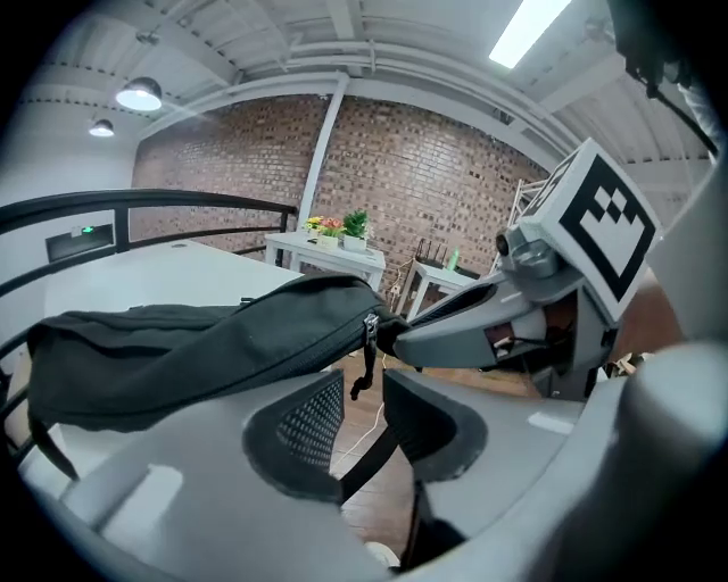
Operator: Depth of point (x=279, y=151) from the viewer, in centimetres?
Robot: 153.2 cm.
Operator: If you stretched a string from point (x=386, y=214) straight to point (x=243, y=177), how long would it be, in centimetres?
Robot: ~180.8 cm
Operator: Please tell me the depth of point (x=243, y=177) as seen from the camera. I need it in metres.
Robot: Close to 1.656 m.
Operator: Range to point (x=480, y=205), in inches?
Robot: Looks like 59.0 in.
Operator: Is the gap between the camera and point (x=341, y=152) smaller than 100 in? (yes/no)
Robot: Yes
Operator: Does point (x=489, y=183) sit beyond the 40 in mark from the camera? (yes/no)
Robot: Yes
